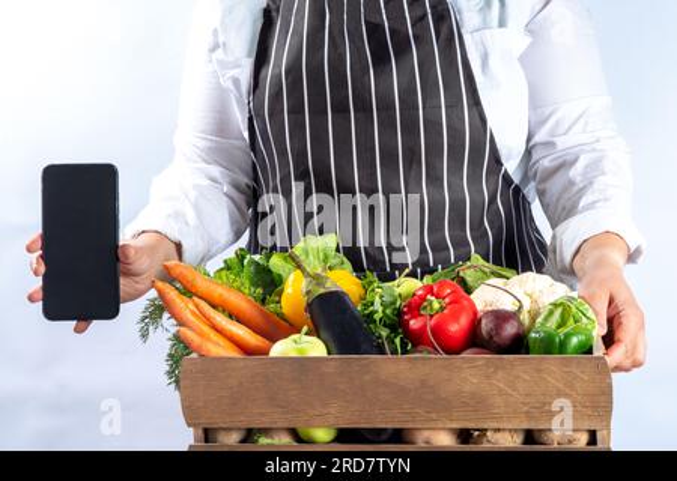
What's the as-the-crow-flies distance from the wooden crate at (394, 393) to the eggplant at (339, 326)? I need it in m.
0.11 meters
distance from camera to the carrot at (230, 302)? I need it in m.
1.81 meters
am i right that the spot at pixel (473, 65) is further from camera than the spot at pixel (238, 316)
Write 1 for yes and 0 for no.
1
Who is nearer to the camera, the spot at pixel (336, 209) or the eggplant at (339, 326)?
the eggplant at (339, 326)
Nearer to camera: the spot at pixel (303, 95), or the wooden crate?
the wooden crate
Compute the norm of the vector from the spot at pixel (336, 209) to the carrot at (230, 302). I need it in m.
0.37 meters
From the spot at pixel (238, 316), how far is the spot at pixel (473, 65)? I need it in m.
0.52 meters
